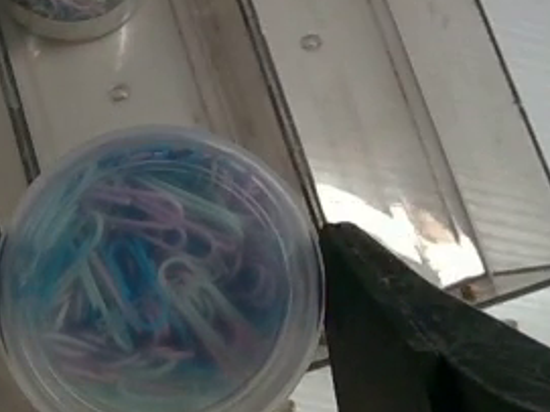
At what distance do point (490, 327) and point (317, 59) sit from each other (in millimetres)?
232

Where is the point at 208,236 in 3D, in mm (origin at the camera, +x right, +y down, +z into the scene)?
(-12, 5, 139)

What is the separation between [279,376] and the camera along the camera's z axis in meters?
0.14

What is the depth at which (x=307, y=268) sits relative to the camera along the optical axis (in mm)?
143

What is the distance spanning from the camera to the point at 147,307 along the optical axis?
0.14 m

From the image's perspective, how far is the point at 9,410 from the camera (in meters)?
0.27

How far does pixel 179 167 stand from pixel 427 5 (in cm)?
18.6

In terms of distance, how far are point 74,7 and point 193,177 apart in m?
0.15

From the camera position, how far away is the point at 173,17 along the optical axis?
305mm

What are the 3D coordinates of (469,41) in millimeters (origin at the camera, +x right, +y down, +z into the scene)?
(66, -57, 278)

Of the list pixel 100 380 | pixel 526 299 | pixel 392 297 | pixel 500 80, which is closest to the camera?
pixel 392 297

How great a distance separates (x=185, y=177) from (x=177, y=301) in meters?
0.02

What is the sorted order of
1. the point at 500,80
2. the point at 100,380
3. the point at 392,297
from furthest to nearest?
the point at 500,80, the point at 100,380, the point at 392,297

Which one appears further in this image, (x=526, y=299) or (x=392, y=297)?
(x=526, y=299)

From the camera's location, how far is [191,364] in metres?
0.14

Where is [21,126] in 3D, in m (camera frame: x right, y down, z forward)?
(-0.075, -0.023, 0.227)

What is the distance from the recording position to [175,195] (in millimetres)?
139

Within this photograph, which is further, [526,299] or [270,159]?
[526,299]

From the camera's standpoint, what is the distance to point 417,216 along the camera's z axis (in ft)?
1.03

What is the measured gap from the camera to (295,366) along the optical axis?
0.14 meters

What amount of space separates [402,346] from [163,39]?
0.757ft

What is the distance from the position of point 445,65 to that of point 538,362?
22.5 centimetres

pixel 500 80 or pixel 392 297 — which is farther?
pixel 500 80
